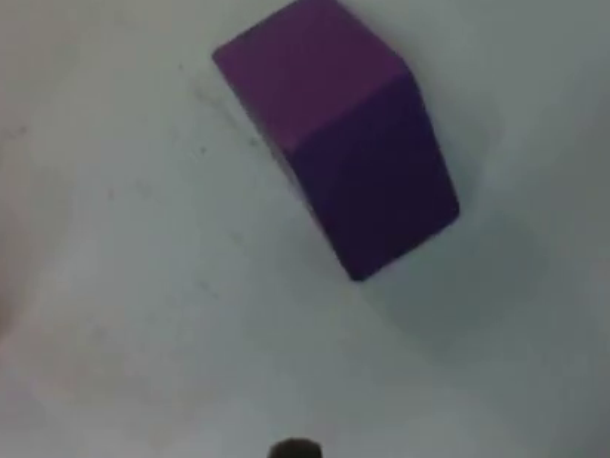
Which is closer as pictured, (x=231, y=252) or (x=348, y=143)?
(x=348, y=143)

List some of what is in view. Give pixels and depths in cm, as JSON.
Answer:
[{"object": "purple block", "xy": [339, 131], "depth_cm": 17.0}]

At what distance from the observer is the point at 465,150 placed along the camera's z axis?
203 mm

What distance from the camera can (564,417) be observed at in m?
0.20

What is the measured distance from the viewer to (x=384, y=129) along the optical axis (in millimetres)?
174

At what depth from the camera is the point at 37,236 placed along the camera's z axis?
0.648 feet

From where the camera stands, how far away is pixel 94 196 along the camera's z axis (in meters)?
0.20

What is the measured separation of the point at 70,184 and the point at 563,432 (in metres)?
0.12

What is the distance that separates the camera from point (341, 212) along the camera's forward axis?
0.18 metres

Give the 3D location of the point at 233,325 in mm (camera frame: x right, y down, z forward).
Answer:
(-16, 21, 198)

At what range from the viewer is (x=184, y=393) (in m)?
0.20

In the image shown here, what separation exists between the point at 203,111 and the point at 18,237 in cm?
4.8

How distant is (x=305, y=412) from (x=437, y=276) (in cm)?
4.2

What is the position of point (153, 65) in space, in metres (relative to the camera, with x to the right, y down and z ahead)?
(-0.033, -0.036, 0.202)

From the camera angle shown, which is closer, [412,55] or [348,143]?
[348,143]

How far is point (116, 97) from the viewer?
0.20 metres

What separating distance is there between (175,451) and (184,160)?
6.3 cm

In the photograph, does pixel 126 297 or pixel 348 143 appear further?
pixel 126 297
